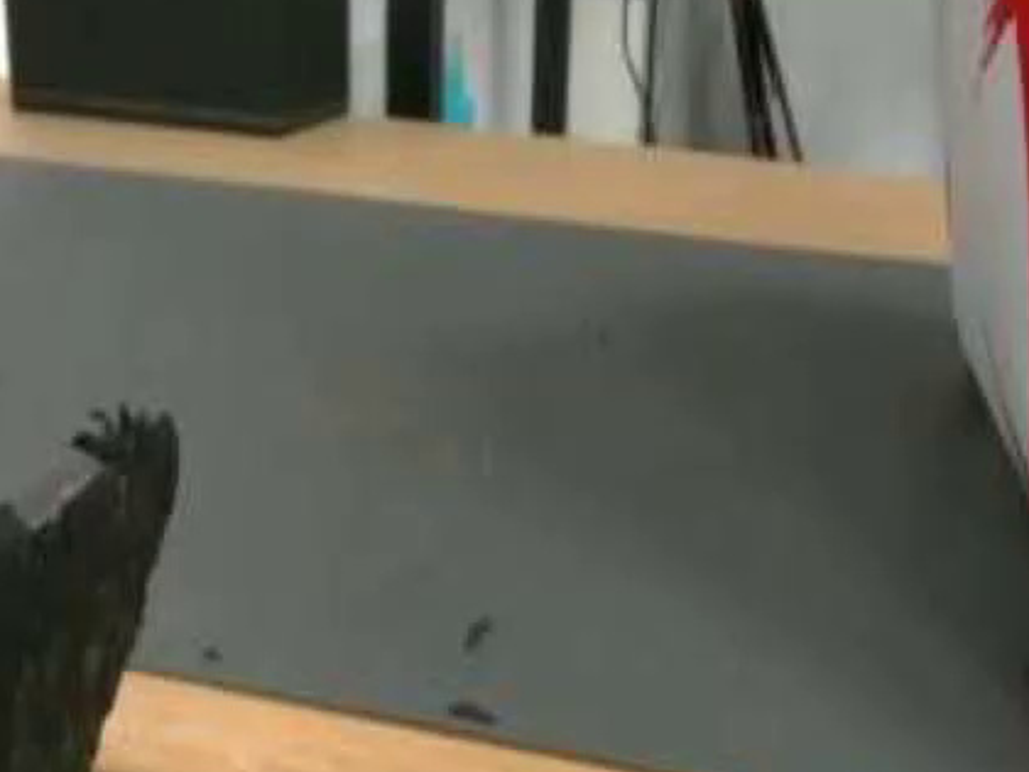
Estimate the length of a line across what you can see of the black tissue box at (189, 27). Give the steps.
True span ~ 22.6 cm
Edges: (5, 17), (345, 36)
Span in the image = sqrt((345 - 5)**2 + (36 - 17)**2) = 341 px
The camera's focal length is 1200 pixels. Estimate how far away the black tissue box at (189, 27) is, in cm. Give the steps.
Distance = focal length * true span / span in the image = 1200 * 22.6 / 341 = 79.5 cm
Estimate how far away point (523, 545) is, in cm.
32.6
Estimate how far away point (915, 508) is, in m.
0.360
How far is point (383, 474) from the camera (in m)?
0.359
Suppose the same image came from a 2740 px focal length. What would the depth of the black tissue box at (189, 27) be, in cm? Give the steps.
Distance = focal length * true span / span in the image = 2740 * 22.6 / 341 = 181.6 cm
